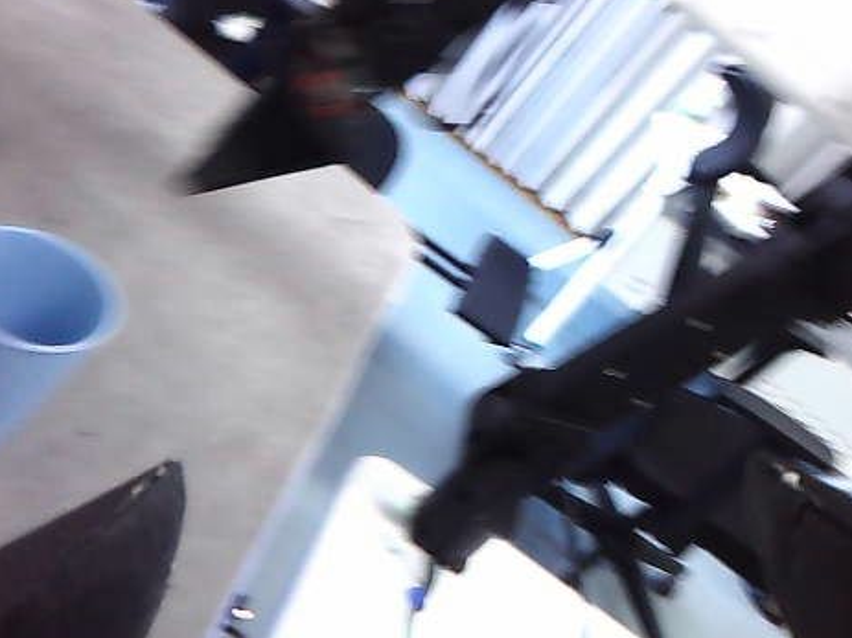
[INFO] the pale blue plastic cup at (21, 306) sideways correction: 238 millimeters to the left
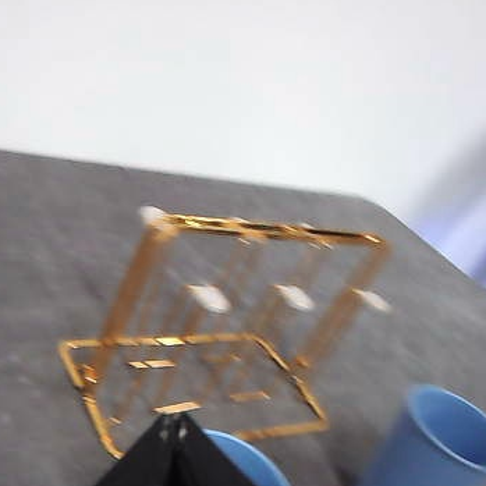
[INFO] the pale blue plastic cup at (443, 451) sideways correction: 186 millimeters to the right
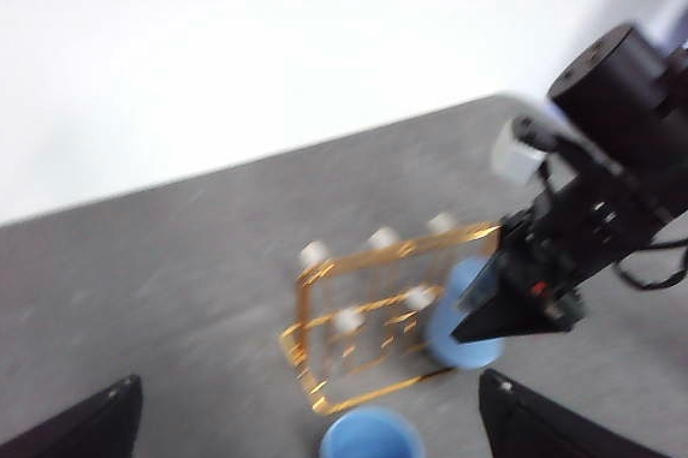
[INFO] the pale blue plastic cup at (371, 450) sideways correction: 57 millimeters to the right
